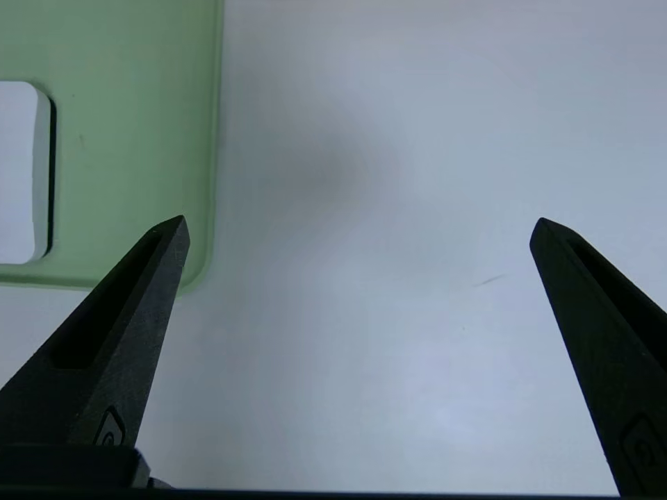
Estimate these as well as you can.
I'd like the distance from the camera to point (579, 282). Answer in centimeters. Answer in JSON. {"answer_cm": 9.6}
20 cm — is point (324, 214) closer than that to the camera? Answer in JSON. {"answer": false}
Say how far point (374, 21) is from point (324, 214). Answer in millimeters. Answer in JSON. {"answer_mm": 142}
